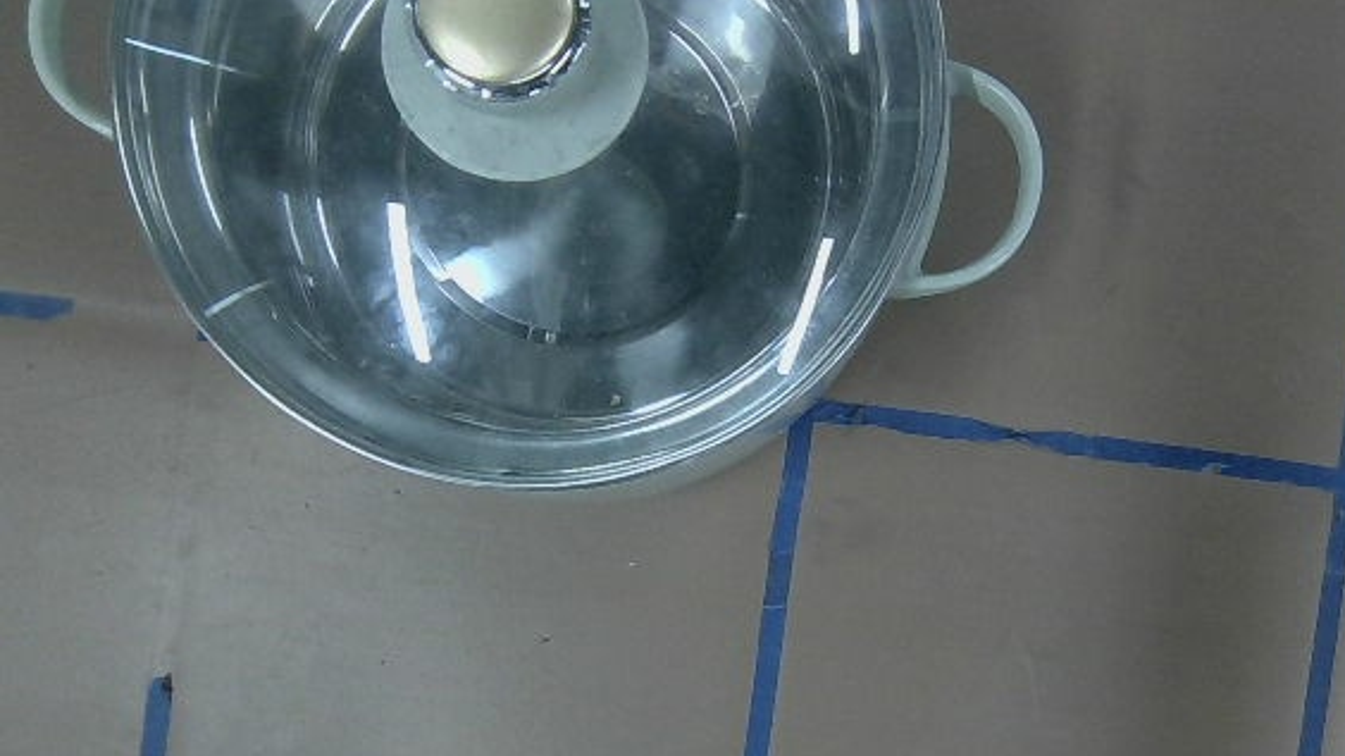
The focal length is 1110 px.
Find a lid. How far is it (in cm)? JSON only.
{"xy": [542, 206], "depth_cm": 41.7}
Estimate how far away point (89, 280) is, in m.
0.45
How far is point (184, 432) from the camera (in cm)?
45.1
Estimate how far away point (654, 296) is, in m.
0.42
